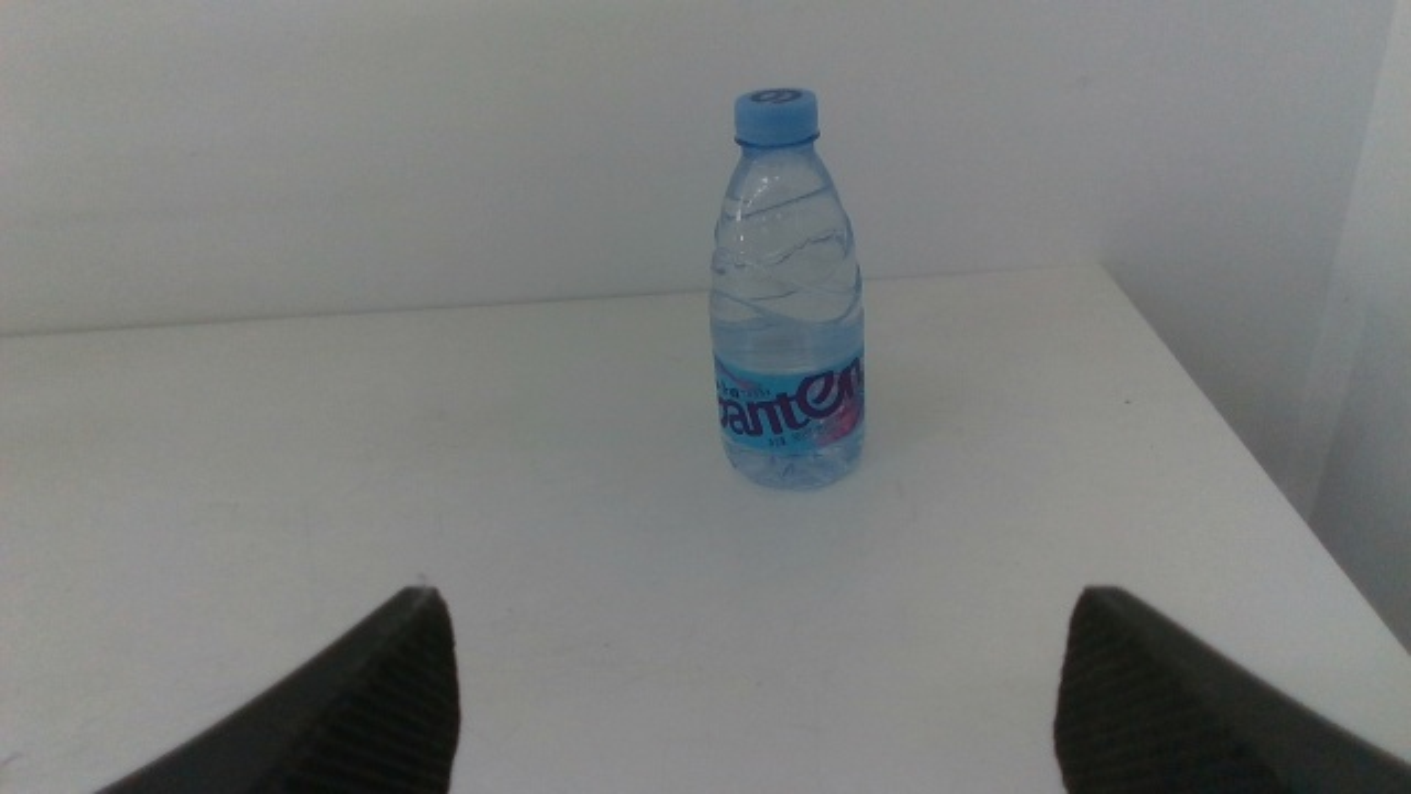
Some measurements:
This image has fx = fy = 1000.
**Depth to the bottle located at x=785, y=279, please.**
Approximately 39.0cm.

**narrower than 3.3cm, the bottle located at x=785, y=279?**
No.

**Give an estimate of the overall length of the bottle located at x=785, y=279.**
Approximately 16.5cm.

